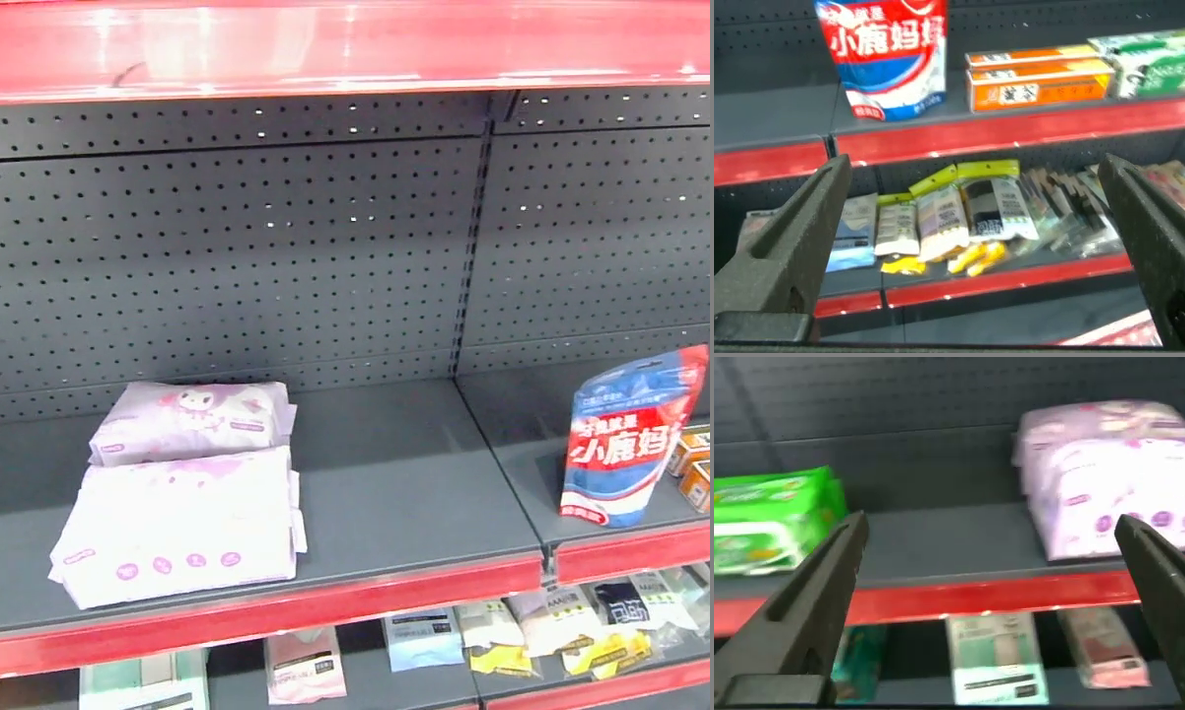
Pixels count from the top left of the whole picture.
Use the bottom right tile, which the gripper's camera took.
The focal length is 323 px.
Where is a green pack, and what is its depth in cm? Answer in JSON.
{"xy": [750, 518], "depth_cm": 30.7}
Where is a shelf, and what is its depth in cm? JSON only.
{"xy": [940, 544], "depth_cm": 39.6}
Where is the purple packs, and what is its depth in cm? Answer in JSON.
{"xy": [1138, 484], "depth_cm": 31.1}
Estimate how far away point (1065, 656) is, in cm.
69.9
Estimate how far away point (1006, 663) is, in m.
0.621
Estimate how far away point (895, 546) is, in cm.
39.6
